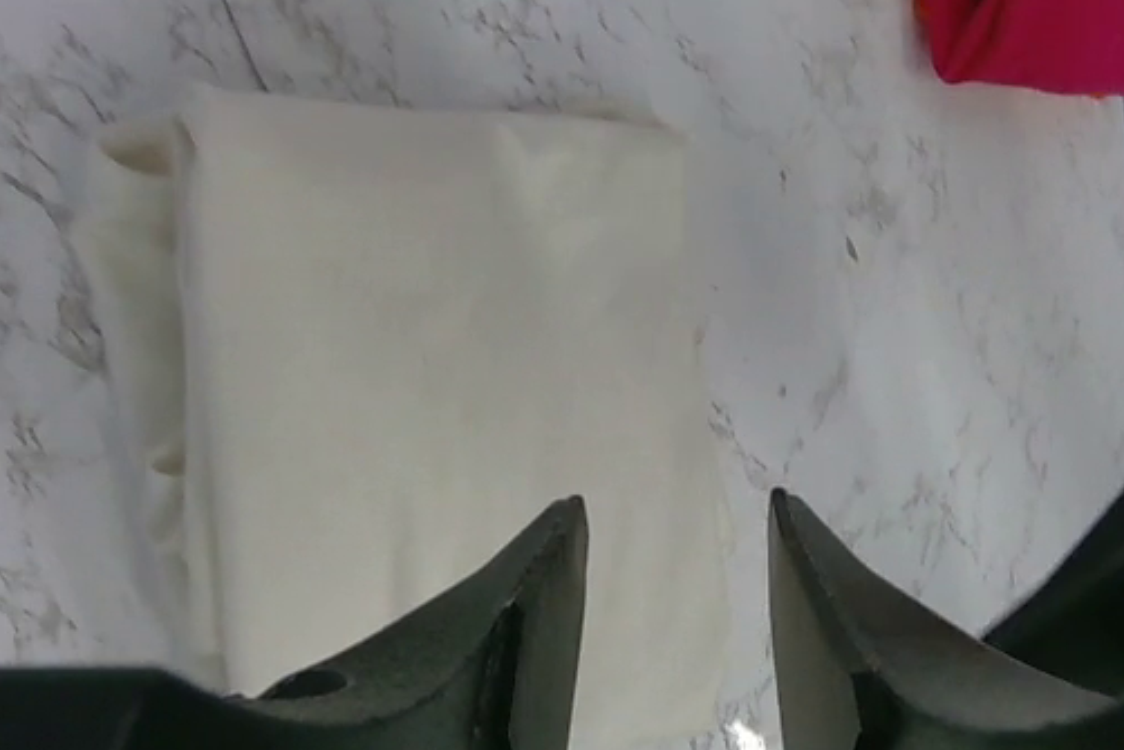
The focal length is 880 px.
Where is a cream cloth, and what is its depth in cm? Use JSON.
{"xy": [392, 327], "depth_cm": 26.2}
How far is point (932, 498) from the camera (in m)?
0.491
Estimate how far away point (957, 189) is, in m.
0.474
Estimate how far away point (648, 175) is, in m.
0.318
